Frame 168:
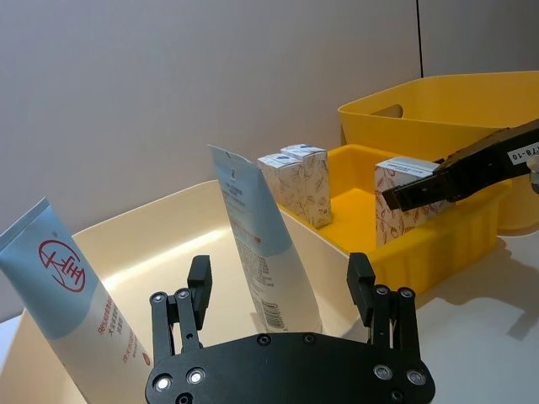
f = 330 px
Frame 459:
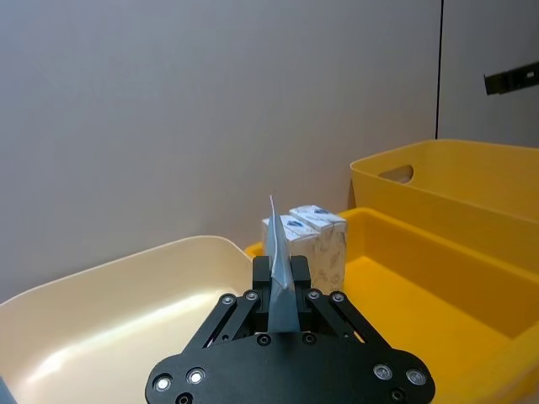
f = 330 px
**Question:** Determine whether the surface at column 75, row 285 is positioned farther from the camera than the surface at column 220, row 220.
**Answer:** No

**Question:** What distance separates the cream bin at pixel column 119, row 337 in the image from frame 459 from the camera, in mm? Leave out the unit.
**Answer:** 358

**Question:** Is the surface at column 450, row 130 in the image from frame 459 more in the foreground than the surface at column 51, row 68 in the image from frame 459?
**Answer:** No

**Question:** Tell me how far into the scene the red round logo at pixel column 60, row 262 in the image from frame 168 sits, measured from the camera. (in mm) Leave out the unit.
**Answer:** 204

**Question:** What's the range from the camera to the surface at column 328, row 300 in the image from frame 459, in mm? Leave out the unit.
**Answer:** 150

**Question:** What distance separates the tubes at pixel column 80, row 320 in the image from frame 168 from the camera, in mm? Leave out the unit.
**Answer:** 193

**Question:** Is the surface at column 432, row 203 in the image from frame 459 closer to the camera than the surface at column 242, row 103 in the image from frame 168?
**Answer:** Yes

